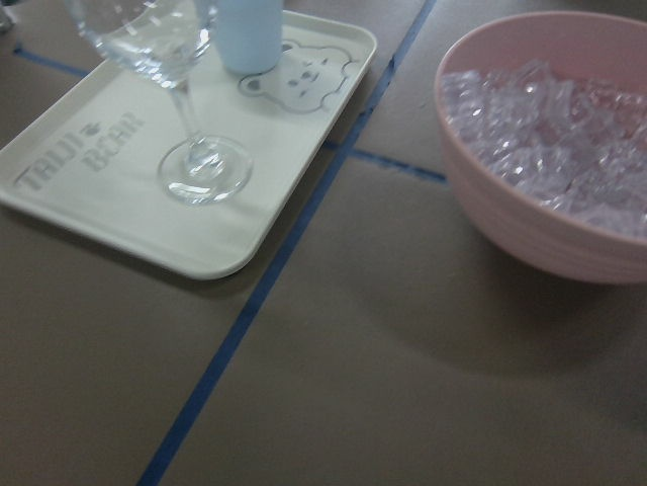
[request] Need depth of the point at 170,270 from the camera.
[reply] The point at 170,270 sits about 313 mm away.
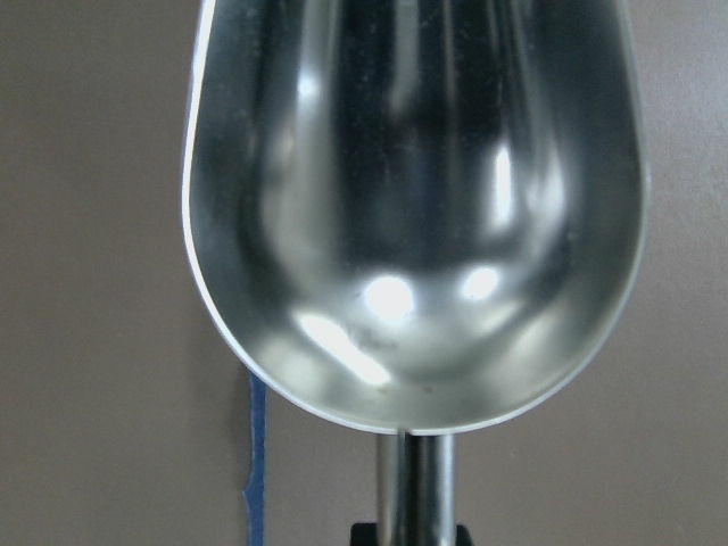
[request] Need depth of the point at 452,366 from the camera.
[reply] The point at 452,366 sits about 126 mm away.
